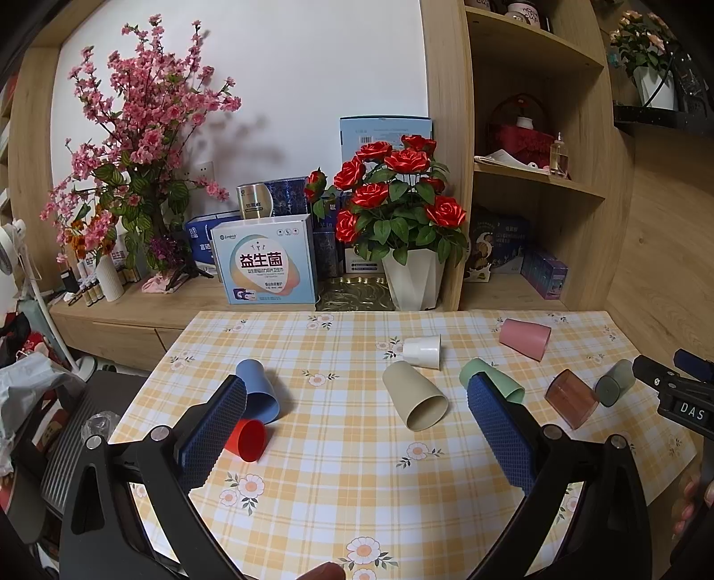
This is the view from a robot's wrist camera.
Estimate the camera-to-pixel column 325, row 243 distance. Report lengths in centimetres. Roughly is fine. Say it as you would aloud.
eighty-one centimetres
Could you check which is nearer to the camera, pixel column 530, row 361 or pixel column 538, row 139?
pixel column 530, row 361
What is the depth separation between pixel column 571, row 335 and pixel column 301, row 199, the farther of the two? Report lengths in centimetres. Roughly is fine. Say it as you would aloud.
twenty centimetres
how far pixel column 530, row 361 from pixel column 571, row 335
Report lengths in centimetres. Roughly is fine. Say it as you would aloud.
nineteen centimetres
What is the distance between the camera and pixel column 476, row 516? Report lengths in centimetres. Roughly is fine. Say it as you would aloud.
twenty-four centimetres
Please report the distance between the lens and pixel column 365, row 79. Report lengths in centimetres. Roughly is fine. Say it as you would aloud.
sixty-eight centimetres
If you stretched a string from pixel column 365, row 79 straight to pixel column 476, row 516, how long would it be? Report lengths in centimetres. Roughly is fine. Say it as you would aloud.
one hundred seven centimetres
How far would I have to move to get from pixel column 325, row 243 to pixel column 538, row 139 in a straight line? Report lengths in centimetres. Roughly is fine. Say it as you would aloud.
seventy-three centimetres
